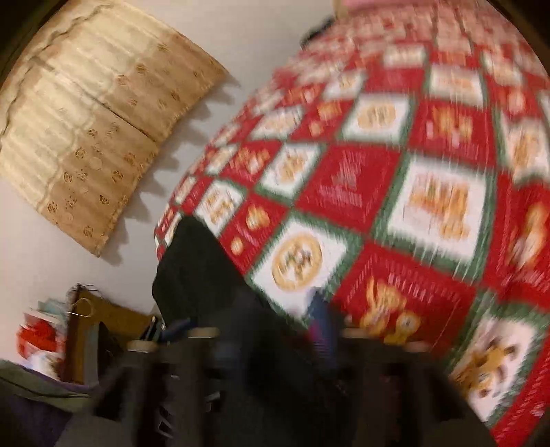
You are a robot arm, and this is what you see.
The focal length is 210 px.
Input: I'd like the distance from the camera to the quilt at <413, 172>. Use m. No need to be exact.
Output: approx. 0.15 m
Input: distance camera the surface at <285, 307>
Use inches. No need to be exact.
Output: approx. 7 in
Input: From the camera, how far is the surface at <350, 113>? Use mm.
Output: approx. 231 mm
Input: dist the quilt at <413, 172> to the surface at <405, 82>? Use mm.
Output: approx. 165 mm
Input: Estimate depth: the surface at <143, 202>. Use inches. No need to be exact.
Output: approx. 47 in
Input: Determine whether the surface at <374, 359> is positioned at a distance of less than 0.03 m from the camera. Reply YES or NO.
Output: NO
